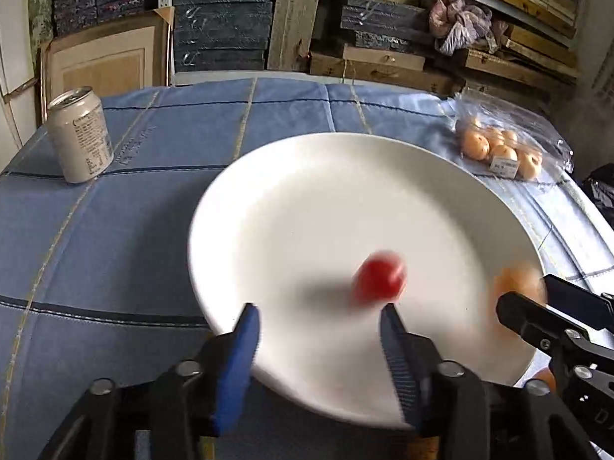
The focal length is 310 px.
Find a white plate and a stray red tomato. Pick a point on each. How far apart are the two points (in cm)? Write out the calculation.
White plate: pixel (284, 227), depth ≈ 22.7 cm
Stray red tomato: pixel (378, 281), depth ≈ 17.5 cm
Gap across the image ≈ 6.9 cm
Depth gap = 22.7 − 17.5 = 5.2 cm
Total distance = √(gap across the image² + depth gap²) = √(6.9² + 5.2²) = 8.6 cm
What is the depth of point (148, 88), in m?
0.416
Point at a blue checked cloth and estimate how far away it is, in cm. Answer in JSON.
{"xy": [63, 285], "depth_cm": 16.6}
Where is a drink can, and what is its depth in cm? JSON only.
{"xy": [74, 124], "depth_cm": 20.2}
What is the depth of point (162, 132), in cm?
32.3
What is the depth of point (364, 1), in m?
0.912
